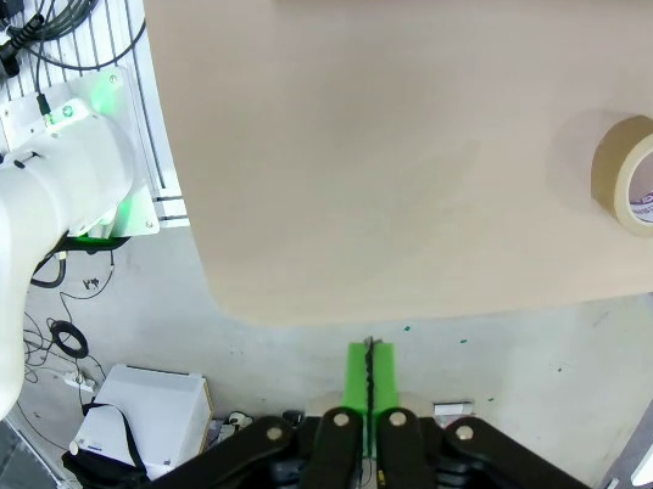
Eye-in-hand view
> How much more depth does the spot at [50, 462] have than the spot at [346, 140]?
211.3 cm
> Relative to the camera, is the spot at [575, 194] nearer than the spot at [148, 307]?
yep
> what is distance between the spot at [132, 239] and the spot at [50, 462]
233.0 cm
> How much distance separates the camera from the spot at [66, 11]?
44.2 cm
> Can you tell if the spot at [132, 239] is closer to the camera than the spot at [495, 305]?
nope
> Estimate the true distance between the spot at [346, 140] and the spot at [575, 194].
23.2 cm
